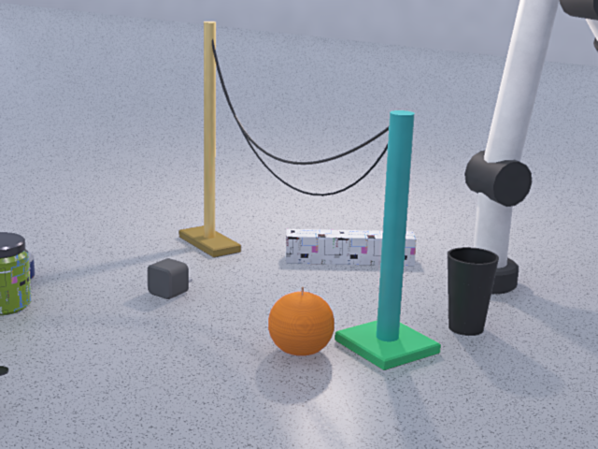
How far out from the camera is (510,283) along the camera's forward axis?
134.7 centimetres

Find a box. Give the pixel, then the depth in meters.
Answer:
[340,247], 1.436 meters

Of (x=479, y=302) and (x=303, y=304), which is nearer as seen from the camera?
(x=303, y=304)

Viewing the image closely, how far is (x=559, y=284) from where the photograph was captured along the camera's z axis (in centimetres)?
139.2

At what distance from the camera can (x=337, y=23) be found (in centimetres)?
428.5

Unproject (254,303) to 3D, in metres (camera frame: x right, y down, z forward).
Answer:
(-0.062, 0.109, 1.287)

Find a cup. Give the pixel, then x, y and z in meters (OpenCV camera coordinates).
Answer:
(469, 288), at (0.217, 0.081, 1.180)

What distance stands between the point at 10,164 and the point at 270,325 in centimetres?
105.3

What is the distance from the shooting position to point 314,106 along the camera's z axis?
269.5 cm

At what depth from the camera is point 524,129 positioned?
4.257ft

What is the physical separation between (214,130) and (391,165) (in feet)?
1.463

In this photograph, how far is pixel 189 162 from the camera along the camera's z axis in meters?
2.026

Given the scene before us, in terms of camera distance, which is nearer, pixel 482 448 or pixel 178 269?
pixel 482 448

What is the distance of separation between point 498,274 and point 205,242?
461mm

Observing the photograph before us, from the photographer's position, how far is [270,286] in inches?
53.10

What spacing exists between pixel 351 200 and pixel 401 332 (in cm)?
63.6

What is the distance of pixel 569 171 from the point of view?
2.051 meters

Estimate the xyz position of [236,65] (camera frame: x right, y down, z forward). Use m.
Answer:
(-0.227, -0.579, 3.398)

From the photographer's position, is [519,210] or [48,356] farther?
[519,210]
